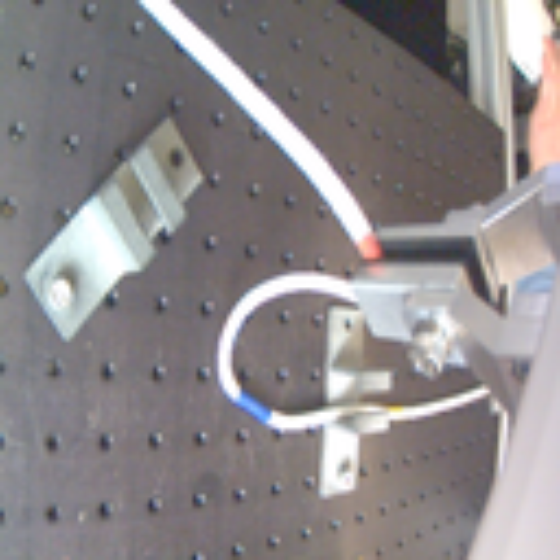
Do you think point (492, 59) or point (199, 290) is closer to the camera?
point (199, 290)
Which is further off, point (212, 461) or point (474, 59)?
point (474, 59)
Check whether the distance from the camera to the fixture at pixel (352, 400) is below 20 centimetres. Yes or no?
no
